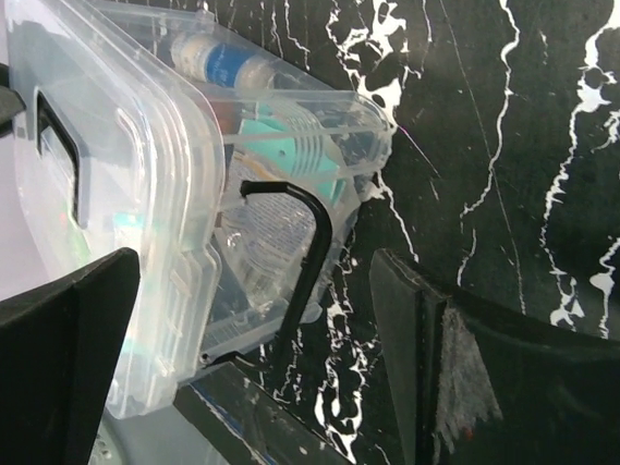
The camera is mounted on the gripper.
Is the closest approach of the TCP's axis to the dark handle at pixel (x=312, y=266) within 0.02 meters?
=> No.
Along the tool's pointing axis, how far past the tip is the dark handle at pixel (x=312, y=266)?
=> 1.3 centimeters.
